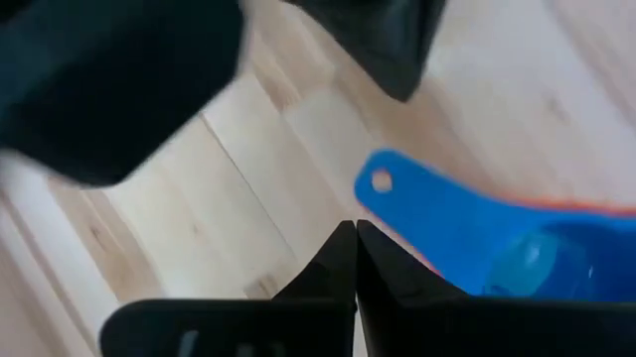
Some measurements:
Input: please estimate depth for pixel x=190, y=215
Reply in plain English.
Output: Roughly 0.221 m.
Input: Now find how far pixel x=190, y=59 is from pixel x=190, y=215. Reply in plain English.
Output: Around 0.195 m, point to point.
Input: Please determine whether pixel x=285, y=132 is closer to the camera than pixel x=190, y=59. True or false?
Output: False.
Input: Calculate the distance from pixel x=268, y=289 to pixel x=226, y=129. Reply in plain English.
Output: That's roughly 0.110 m.
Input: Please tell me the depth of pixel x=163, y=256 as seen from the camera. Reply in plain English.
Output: Roughly 0.226 m.
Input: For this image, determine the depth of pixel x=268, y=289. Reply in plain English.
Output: Depth: 0.213 m.
